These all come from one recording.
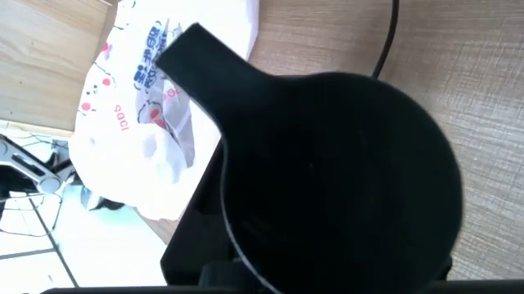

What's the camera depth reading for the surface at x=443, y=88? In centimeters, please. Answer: Roughly 19.2 cm.
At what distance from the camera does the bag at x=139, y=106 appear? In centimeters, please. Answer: It's 42.6 cm away.
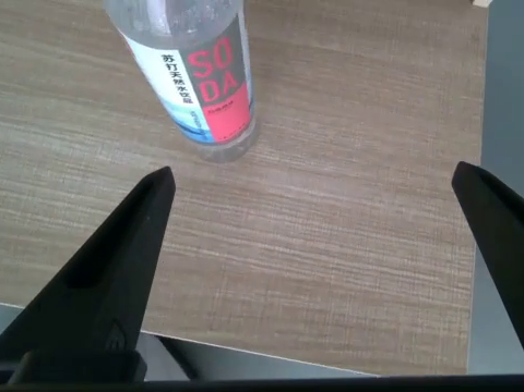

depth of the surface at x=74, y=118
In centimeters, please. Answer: Somewhere near 30.7 cm.
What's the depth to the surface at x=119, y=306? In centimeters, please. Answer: The depth is 8.2 cm.
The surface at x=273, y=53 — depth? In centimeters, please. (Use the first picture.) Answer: 29.3 cm or so.
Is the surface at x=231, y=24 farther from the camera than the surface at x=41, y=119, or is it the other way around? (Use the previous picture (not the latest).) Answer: The surface at x=41, y=119 is further.
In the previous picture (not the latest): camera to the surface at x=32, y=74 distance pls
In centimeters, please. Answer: It's 54.3 cm away.
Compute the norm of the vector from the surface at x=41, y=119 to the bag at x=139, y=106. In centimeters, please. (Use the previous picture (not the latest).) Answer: Straight line: 32.3 cm.
